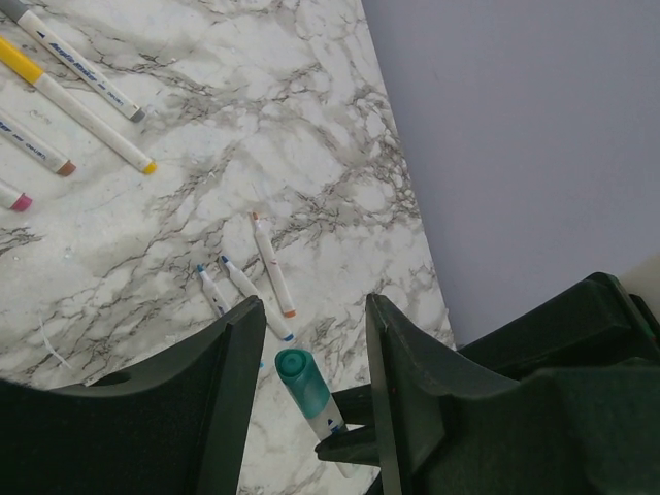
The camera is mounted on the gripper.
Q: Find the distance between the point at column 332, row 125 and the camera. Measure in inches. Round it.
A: 21 in
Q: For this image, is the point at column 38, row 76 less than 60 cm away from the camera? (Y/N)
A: Y
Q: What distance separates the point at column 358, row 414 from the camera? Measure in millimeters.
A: 166 mm
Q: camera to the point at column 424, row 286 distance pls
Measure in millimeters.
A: 678 mm
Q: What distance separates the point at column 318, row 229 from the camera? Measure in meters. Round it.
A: 0.48 m
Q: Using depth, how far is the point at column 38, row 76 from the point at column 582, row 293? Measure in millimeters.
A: 340 mm
